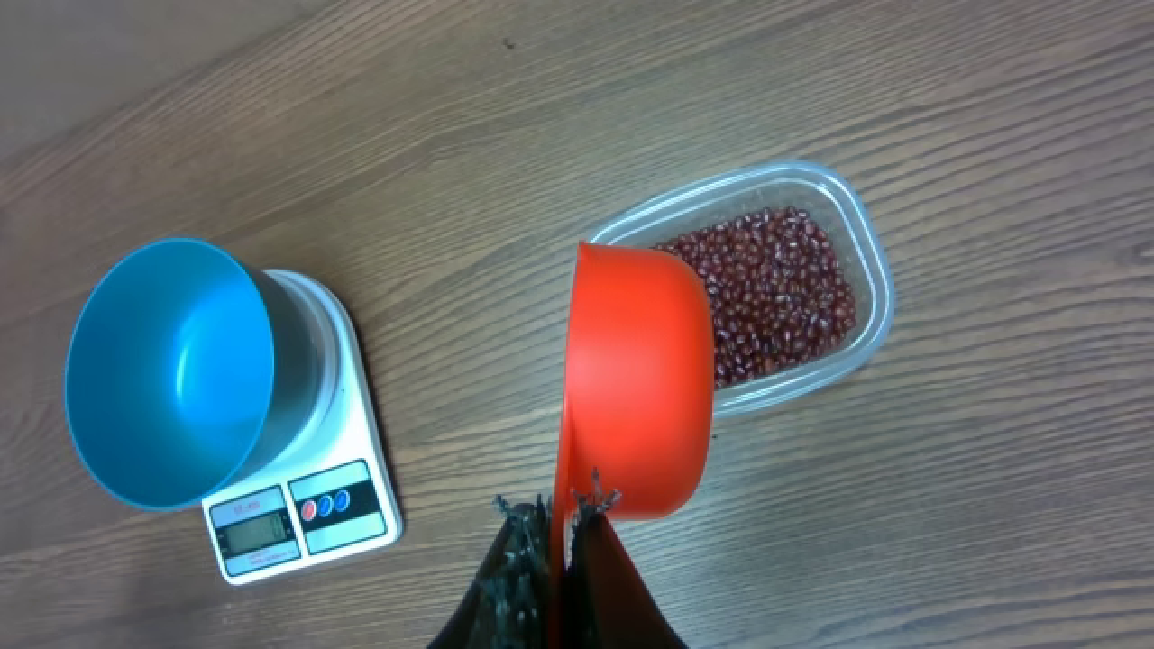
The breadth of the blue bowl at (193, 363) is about 0.167 m.
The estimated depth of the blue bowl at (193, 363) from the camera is 0.426 m.
